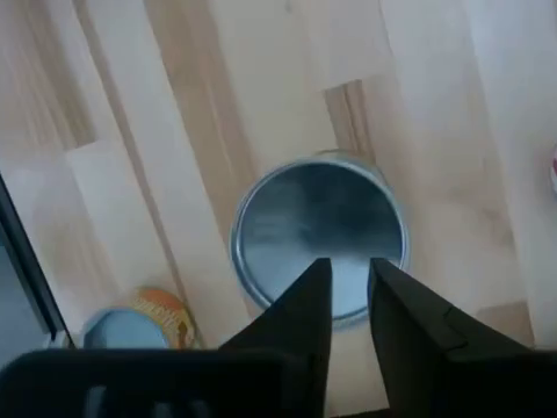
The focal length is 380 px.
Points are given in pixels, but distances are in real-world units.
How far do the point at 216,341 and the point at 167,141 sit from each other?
146mm

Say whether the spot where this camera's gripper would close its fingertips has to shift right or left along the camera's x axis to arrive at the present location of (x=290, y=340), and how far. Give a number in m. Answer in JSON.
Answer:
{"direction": "left", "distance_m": 0.019}

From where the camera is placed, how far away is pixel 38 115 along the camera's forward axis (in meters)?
0.274

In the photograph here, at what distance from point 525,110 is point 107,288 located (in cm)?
30.4

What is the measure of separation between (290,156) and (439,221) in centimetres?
10.1

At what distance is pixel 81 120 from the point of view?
0.878ft

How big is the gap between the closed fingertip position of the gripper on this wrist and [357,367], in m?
0.180

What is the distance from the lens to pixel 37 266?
29.8 centimetres

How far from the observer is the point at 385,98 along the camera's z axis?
0.220 meters

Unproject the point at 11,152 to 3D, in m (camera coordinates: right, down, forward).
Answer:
(-0.188, -0.040, 0.285)

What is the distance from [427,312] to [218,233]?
20.5 centimetres

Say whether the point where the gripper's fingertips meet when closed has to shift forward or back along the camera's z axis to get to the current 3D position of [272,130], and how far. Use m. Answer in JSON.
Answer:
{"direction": "forward", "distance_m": 0.132}

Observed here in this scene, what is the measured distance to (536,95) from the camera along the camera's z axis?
201 mm

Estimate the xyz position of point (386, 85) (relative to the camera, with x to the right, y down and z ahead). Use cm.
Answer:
(6.4, -7.3, 21.9)

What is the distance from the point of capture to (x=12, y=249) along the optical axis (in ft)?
0.982

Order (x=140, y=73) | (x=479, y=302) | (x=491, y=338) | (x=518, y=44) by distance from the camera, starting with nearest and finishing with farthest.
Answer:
(x=491, y=338) < (x=518, y=44) < (x=479, y=302) < (x=140, y=73)

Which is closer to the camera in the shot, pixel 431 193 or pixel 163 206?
pixel 431 193

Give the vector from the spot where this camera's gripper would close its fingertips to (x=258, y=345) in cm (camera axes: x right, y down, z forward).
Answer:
(-2.4, 0.2, -4.7)

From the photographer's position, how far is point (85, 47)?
10.09 inches

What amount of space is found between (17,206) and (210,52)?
183mm

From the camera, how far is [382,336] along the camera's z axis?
0.087 meters

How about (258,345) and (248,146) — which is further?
(248,146)

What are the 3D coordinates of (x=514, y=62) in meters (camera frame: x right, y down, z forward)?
(0.133, -0.083, 0.200)

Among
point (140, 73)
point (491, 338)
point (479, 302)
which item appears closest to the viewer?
point (491, 338)

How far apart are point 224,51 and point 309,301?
0.659ft

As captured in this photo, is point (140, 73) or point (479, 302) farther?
point (140, 73)

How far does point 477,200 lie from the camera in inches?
8.63
